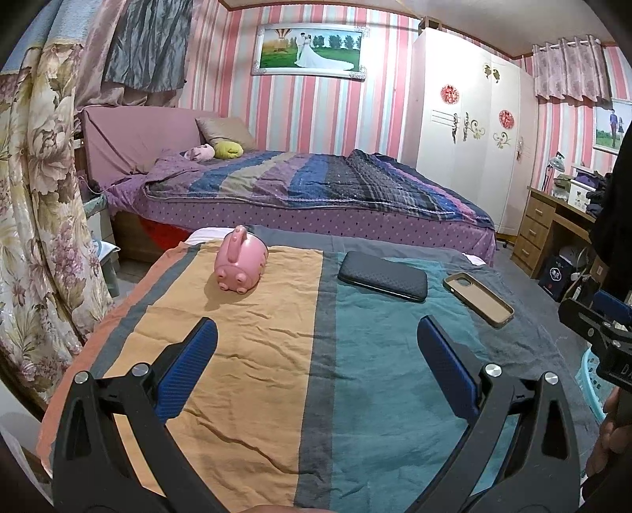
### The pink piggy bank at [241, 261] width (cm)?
That'd be about 7.3 cm.

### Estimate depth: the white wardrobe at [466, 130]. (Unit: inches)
73.9 in from the camera.

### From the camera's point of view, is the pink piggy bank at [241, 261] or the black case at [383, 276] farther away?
The black case is further away.

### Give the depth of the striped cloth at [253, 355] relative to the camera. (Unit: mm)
It's about 251 mm away.

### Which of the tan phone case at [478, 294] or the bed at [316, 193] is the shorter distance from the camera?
the tan phone case

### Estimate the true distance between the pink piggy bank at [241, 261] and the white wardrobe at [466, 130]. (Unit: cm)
roughly 254.4 cm

